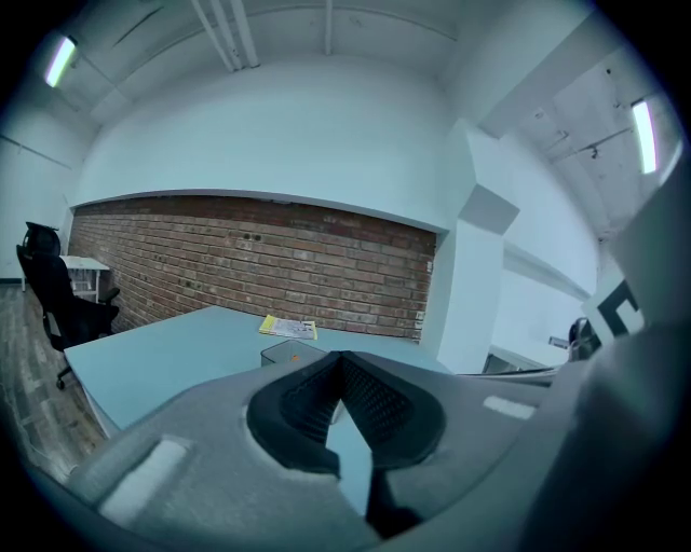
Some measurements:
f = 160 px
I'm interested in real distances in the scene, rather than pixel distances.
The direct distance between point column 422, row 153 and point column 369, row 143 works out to 34 centimetres.
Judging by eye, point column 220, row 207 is 84 centimetres from the camera.
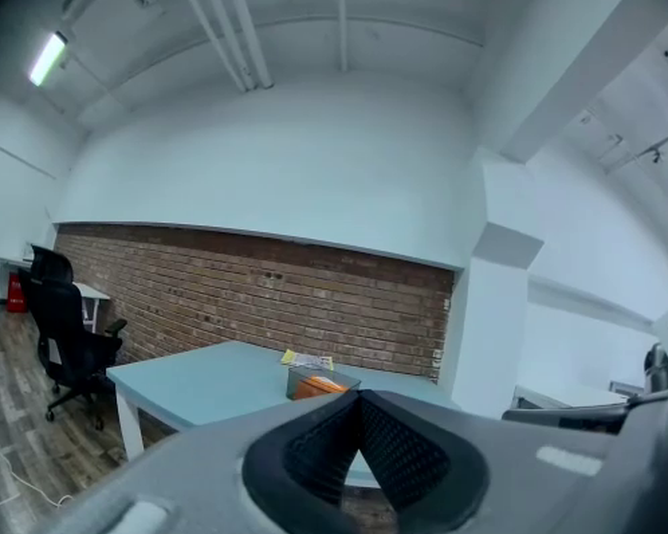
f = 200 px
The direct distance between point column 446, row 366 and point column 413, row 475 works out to 119 centimetres.
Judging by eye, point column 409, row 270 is 117 centimetres from the camera.
